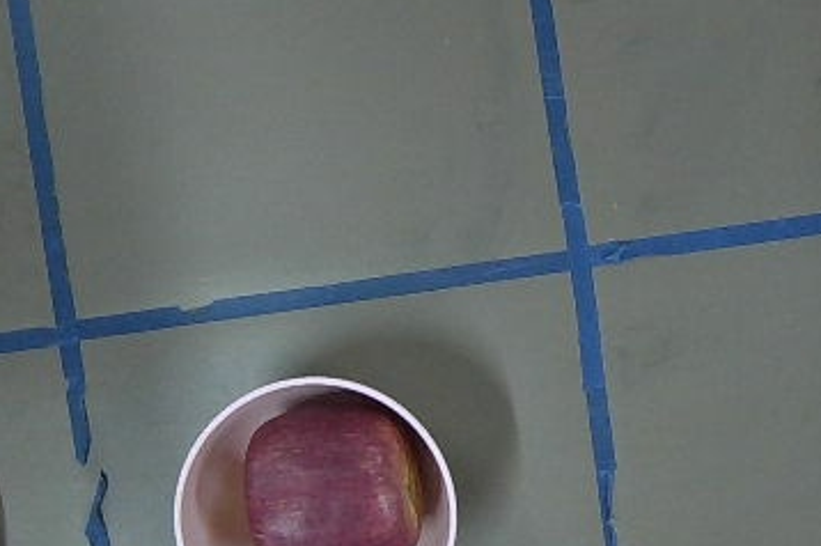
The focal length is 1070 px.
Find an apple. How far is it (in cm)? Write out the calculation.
Location: (326, 487)
Edges: (245, 492), (422, 484)
Size in pixels = √((422 − 245)² + (492 − 484)²) = 177 px
Real size ≈ 7.3 cm
Depth = focal length × real size / size in pixels = 1070 × 7.3 / 177 = 44.1 cm
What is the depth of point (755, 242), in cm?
50.1
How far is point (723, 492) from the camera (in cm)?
50.6
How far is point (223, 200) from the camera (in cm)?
50.1
